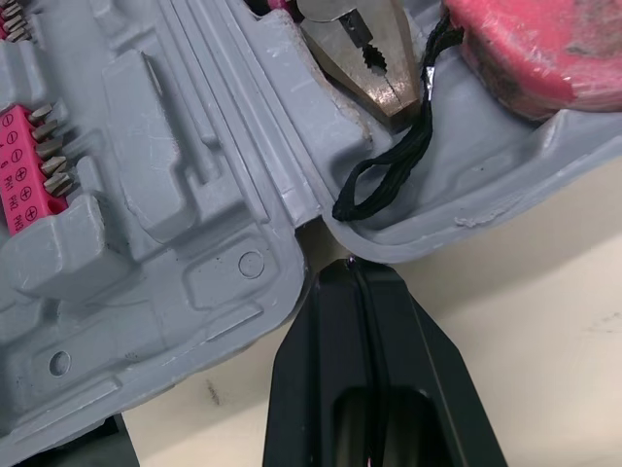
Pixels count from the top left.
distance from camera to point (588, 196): 3.8 in
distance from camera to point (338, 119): 3.9 in
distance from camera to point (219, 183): 4.4 in
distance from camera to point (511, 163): 3.6 in
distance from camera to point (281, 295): 3.4 in
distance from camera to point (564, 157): 3.1 in
